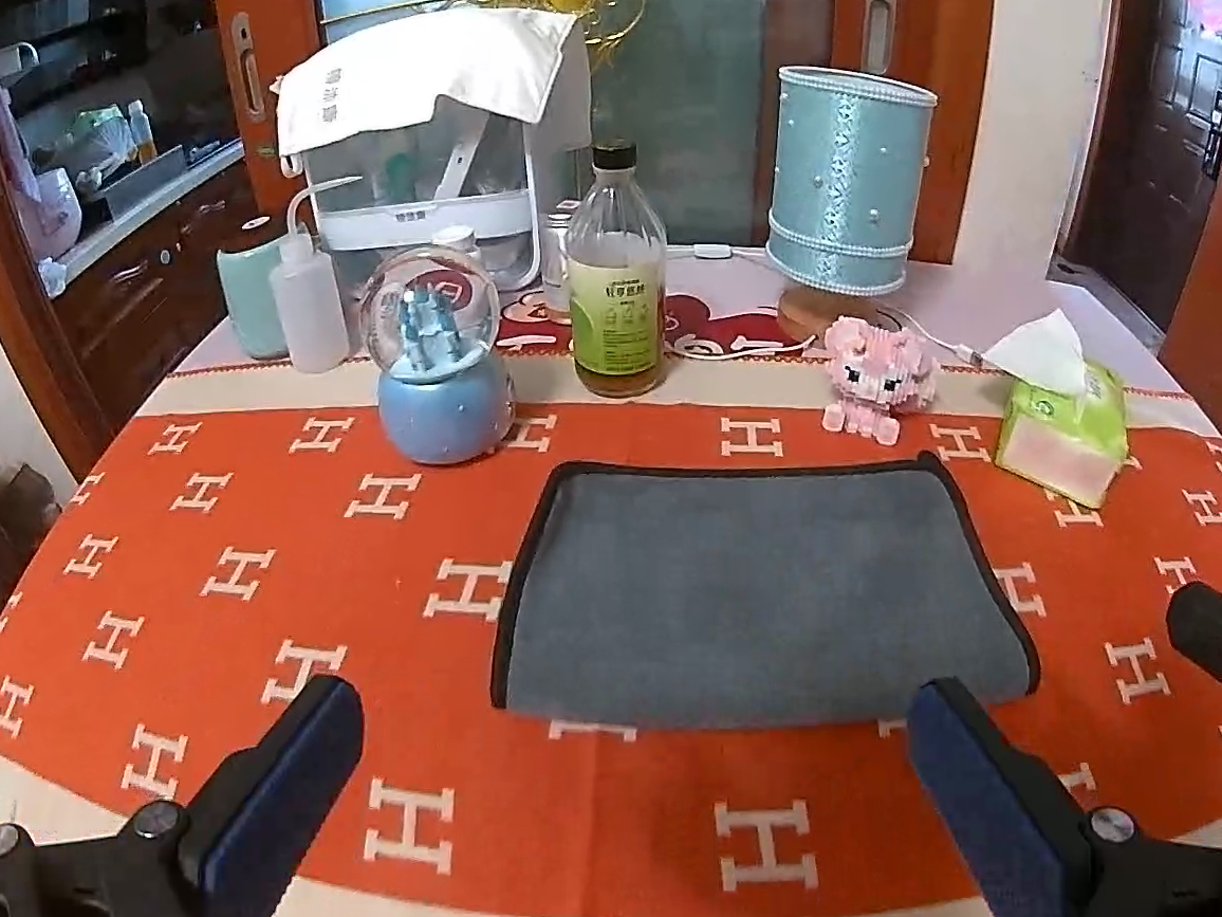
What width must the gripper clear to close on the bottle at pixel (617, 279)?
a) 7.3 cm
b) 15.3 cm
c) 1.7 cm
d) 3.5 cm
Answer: a
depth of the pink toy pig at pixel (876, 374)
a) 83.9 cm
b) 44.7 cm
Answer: b
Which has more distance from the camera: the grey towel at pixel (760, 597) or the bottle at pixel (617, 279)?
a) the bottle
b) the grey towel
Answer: a
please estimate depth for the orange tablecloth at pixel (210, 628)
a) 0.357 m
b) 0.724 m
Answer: a
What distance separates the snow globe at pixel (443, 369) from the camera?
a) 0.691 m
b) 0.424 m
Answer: b
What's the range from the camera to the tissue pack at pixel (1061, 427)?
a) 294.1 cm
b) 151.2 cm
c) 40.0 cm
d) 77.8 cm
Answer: c
